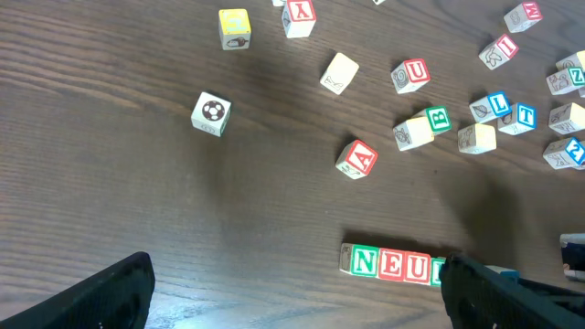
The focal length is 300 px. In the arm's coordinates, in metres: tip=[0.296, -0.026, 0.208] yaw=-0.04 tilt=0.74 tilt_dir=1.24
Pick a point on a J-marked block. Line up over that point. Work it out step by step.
J-marked block: pixel (358, 156)
Where the gripper would land: (238, 247)
Offset right in the image ≈ 0.118 m
Offset up in the image ≈ 0.094 m
Image right, in the arm's axes = (cos(yaw), sin(yaw)) = (cos(-0.04), sin(-0.04)) = (0.999, -0.040)
Image up, in the arm's axes = (-sin(yaw), cos(yaw)) = (0.040, 0.999)
Move = offset right × image right + offset up × image up = 0.118 × (0.999, -0.040) + 0.094 × (0.040, 0.999) = (0.122, 0.089) m
Goal = tip + move = (0.296, -0.026) + (0.122, 0.089) = (0.418, 0.063) m
Distance to move = √(0.122² + 0.089²) = 0.151 m
Lined up before moving (within 0.02 m)? 0.151 ≥ 0.02, so no
